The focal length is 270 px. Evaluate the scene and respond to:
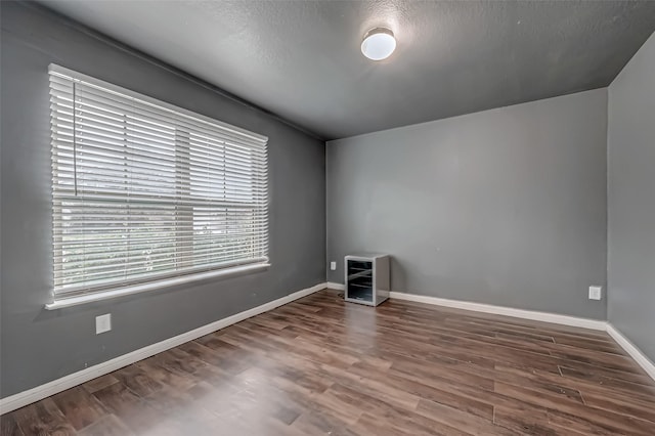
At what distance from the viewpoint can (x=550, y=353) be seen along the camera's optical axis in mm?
2209

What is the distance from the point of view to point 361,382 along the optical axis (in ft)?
6.05

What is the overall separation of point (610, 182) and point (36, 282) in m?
4.57

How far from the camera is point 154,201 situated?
88.0 inches

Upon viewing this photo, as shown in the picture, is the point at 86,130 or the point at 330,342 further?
the point at 330,342

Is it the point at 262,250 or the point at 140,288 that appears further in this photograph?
the point at 262,250

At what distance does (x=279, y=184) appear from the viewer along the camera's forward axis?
3510 mm

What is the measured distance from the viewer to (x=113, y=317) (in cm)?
198

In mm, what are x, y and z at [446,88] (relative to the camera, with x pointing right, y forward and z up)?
(1150, 2646, 1249)

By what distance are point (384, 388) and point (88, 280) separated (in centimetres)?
213

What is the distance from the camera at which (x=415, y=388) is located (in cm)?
177

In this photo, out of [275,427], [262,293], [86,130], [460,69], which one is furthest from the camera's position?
[262,293]

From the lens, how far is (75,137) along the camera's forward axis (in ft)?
5.98

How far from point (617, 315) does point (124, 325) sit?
4.10 m

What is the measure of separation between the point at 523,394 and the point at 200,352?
2347mm

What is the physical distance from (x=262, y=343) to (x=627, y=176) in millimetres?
3357

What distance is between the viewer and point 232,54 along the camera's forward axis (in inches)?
83.0

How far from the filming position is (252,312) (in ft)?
10.1

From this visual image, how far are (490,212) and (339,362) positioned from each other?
240 cm

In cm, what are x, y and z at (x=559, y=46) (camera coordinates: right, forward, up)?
(169, 200, 125)

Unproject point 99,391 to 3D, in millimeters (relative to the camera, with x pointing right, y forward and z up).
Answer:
(-1460, 1760, -1112)

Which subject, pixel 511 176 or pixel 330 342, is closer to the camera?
pixel 330 342

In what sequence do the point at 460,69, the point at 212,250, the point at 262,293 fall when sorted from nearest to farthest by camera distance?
the point at 460,69 < the point at 212,250 < the point at 262,293
